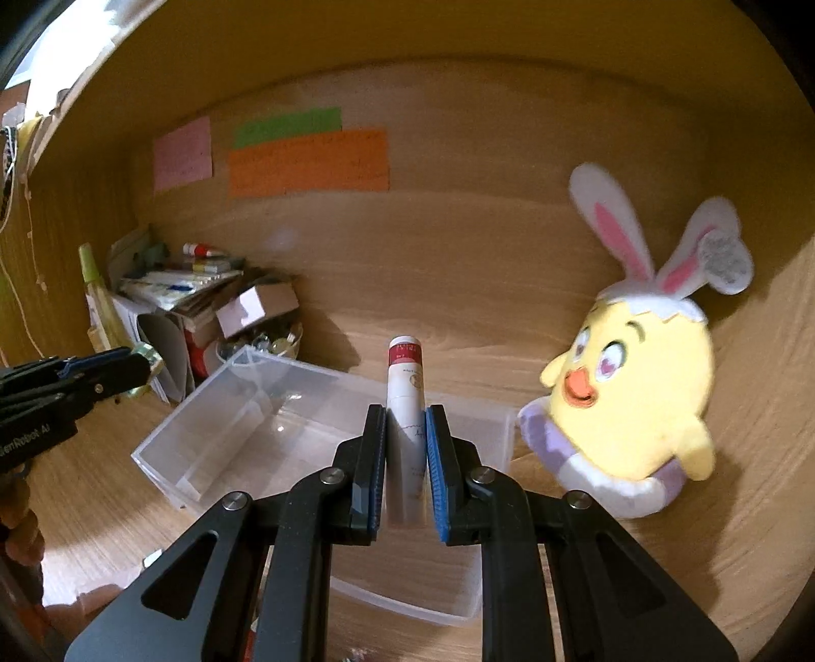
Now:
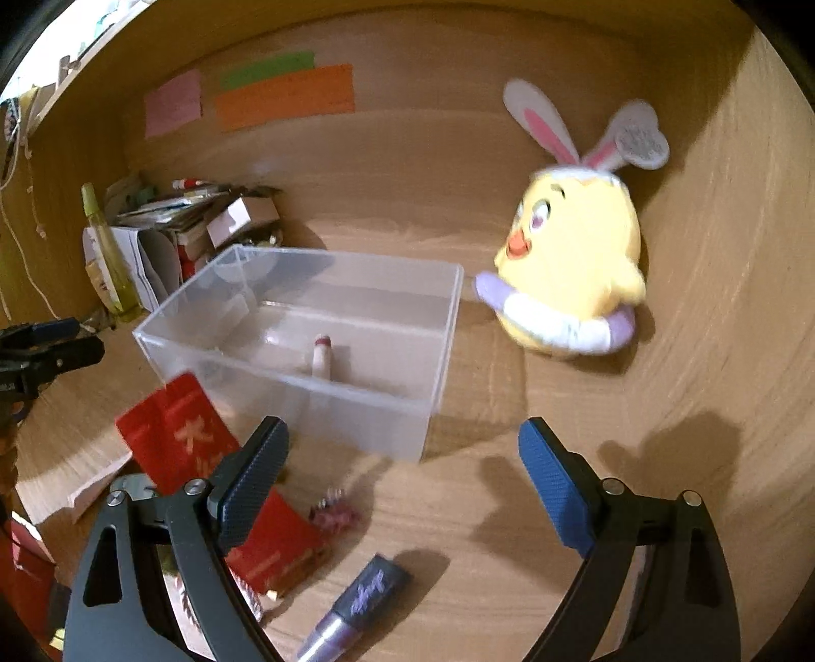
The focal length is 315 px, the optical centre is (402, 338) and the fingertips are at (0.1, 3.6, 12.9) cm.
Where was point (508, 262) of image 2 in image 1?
[565, 406]
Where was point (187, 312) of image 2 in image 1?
[192, 424]
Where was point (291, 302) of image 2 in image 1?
[311, 415]
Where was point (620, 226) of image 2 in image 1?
[698, 377]
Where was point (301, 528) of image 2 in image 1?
out of view
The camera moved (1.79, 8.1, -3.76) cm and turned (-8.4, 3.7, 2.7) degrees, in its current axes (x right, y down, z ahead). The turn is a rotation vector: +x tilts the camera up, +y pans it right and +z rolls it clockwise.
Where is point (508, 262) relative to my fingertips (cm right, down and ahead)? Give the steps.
In image 1: (565, 406)
Lens distortion: too large to triangulate
Estimated depth ≈ 26.5 cm
Right of the camera ≈ 9.5 cm
Down from the camera ≈ -6.8 cm
From the fingertips = (right, down, depth) - fingertips = (9.5, -6.8, 26.5) - (0.1, 3.6, 12.9) = (9.4, -10.4, 13.6) cm
Between the fingers? no
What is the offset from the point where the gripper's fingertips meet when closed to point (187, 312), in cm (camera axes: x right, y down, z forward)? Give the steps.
In image 1: (192, 424)
Lens distortion: too large to triangulate
Estimated depth ≈ 25.7 cm
Right of the camera ≈ -21.2 cm
Down from the camera ≈ -2.5 cm
From the fingertips = (right, down, depth) - fingertips = (-21.2, -2.5, 25.7) - (0.1, 3.6, 12.9) = (-21.3, -6.1, 12.8) cm
Between the fingers? no
